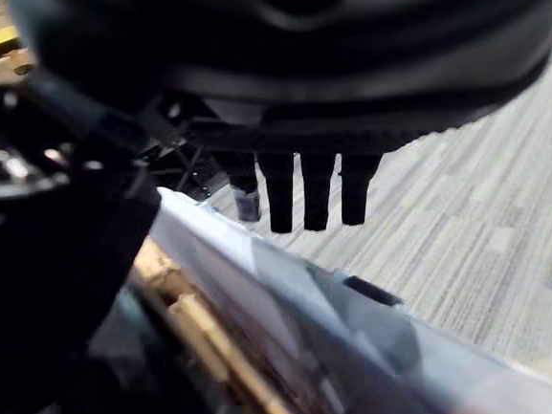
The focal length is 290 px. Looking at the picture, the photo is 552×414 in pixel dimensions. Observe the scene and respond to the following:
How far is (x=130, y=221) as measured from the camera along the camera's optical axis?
3.48 inches

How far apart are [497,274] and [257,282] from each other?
83.1 centimetres

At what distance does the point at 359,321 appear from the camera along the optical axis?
0.085m

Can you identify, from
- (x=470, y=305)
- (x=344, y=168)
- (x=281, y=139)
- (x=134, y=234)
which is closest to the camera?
(x=281, y=139)

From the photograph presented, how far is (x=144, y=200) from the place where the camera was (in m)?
0.091

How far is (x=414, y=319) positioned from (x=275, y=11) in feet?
0.285

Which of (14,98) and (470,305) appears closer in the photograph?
(14,98)

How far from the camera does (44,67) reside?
2.22 inches

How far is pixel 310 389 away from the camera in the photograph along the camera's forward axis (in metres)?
0.115

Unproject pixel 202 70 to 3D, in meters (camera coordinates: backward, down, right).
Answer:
(-0.050, -0.024, -0.013)

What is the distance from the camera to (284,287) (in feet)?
0.357

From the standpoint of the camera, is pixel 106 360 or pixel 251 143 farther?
pixel 106 360

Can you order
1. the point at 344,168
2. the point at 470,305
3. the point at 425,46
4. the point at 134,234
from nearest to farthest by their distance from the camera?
the point at 425,46
the point at 134,234
the point at 344,168
the point at 470,305

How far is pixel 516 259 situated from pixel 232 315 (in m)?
0.864

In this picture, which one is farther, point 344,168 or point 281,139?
point 344,168

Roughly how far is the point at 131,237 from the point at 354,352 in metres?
0.076

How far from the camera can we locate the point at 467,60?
0.048 m

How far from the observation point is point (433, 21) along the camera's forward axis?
0.142ft

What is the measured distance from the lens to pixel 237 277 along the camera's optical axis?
0.133 m

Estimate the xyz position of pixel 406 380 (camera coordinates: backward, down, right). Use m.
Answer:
(-0.074, 0.045, 0.034)

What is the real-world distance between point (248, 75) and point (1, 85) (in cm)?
8.6

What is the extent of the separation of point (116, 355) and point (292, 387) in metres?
0.076

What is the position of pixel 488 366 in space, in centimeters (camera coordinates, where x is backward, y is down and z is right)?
(-7.1, 4.0, 5.4)
